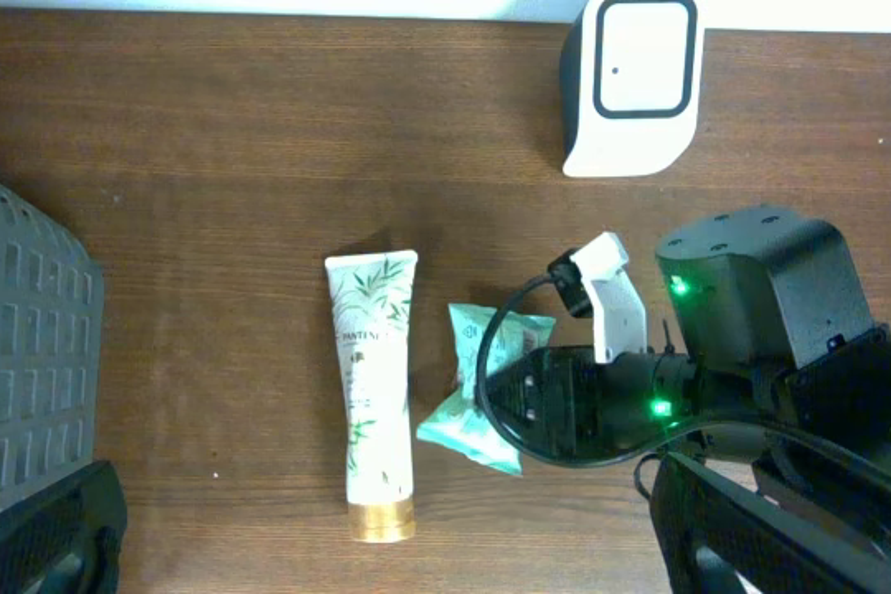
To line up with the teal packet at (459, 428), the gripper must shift right.
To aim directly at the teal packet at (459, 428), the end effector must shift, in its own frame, down.
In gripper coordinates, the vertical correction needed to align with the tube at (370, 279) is 0.097m down.
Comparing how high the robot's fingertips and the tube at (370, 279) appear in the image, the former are lower.
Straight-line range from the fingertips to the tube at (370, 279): 0.321m.
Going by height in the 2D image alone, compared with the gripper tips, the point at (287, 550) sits lower.
